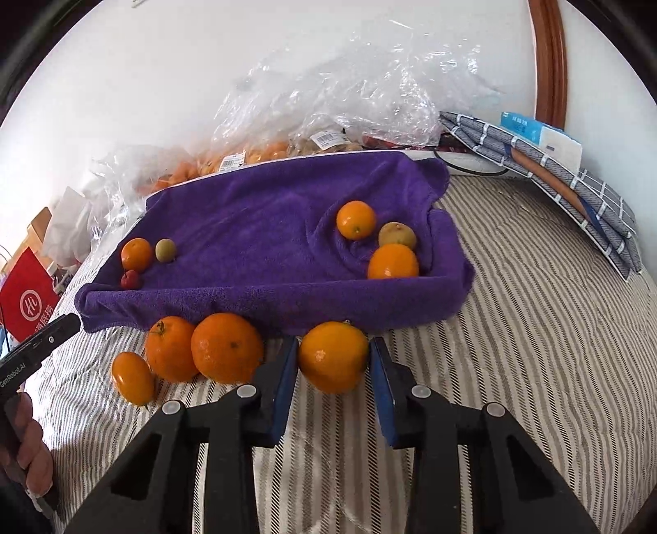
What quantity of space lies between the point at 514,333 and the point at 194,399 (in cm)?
20.9

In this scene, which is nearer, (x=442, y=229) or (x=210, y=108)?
(x=442, y=229)

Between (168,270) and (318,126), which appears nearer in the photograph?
(168,270)

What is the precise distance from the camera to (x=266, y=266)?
0.652 ft

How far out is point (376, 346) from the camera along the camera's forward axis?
10.7 cm

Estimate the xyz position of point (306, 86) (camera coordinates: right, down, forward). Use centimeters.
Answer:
(-4.3, -31.4, 32.5)

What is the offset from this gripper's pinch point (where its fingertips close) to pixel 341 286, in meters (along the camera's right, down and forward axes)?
(0.003, -0.033, 0.001)

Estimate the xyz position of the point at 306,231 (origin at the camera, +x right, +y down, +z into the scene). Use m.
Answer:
(-0.023, -0.041, 0.214)

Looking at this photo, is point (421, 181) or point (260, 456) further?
point (421, 181)

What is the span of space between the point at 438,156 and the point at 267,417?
319mm

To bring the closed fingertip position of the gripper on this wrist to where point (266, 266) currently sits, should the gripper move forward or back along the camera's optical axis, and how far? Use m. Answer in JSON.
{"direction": "forward", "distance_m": 0.069}

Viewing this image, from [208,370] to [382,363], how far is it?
90 millimetres

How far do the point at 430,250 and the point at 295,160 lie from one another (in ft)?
0.663

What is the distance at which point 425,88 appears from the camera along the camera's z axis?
0.227 m

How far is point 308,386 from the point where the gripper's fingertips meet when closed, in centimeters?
2.8

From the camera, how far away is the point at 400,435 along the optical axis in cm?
6.4

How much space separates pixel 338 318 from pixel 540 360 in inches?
5.26

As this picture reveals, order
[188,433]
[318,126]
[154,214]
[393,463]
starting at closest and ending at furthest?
1. [188,433]
2. [393,463]
3. [154,214]
4. [318,126]

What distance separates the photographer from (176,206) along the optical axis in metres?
0.285

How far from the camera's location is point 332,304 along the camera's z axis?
13.3 cm

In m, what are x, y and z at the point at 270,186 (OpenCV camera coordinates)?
(-0.075, -0.110, 0.283)

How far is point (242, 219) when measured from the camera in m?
0.253

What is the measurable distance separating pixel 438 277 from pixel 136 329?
243 mm

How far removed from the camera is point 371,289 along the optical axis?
5.07 inches

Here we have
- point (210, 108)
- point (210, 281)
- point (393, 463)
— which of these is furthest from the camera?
point (210, 108)

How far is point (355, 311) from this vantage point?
0.134 m

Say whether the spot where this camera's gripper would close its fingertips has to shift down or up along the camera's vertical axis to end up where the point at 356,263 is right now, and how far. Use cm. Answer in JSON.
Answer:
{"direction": "up", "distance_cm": 4.7}
